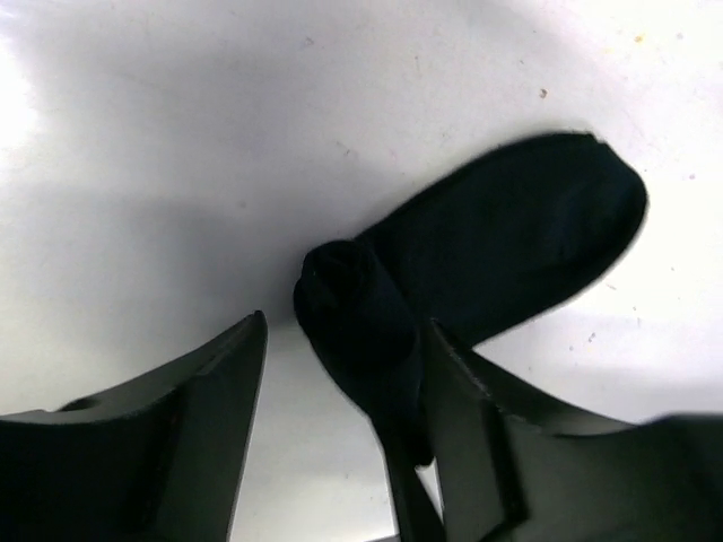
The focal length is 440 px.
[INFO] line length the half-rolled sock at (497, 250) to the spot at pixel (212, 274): 0.11 metres.
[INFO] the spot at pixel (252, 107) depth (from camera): 0.12 metres.
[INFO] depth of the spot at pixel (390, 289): 0.16 metres.
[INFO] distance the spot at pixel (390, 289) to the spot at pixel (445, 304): 0.03 metres.
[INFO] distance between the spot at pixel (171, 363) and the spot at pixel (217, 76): 0.07 metres.
